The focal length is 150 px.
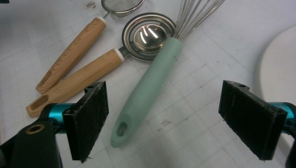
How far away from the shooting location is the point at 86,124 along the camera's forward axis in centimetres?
7.0

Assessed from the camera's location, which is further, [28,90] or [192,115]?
[28,90]

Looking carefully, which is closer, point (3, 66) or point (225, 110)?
point (225, 110)

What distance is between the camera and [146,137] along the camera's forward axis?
15.0 cm

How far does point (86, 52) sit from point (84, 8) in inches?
4.05

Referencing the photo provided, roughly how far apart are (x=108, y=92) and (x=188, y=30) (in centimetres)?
13.6

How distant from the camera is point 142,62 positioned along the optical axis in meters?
0.193

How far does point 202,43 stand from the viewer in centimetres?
19.5

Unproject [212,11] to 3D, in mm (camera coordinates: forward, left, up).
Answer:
(221, -94, 105)

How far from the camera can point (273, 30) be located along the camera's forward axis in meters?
0.192

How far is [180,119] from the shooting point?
154mm

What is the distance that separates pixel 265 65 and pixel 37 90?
256 millimetres

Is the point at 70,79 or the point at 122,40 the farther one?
the point at 122,40

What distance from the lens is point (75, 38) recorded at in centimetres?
19.5

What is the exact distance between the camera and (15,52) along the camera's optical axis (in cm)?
23.0

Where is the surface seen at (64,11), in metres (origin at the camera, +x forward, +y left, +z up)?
(0.264, 0.147, 0.126)

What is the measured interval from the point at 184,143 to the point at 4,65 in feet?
0.883
